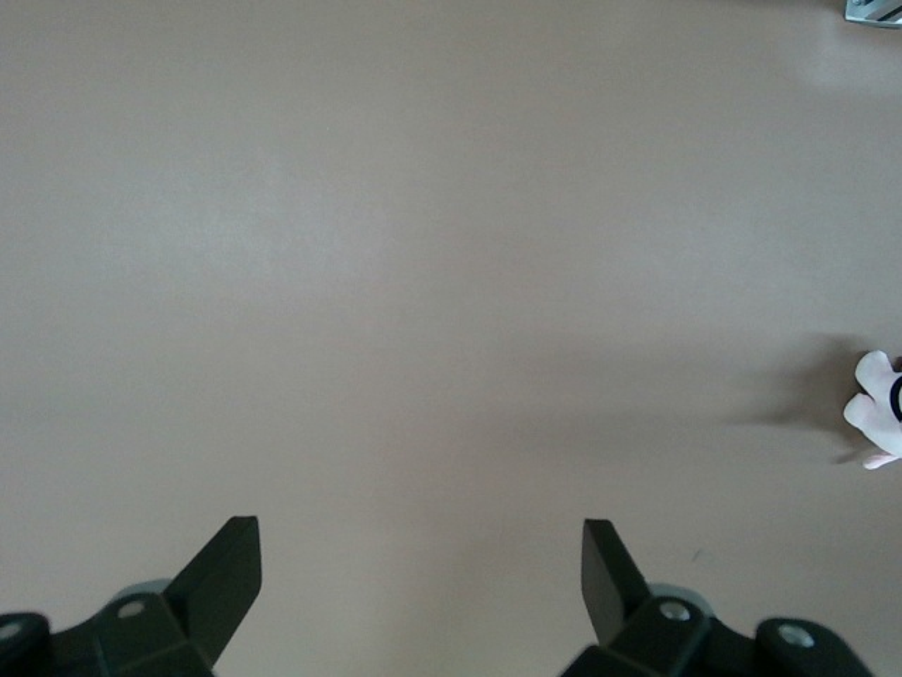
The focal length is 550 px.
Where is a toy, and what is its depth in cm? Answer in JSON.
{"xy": [875, 412], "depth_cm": 63.6}
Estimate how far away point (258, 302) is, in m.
0.627
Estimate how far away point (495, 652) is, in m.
0.691
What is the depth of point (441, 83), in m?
0.608
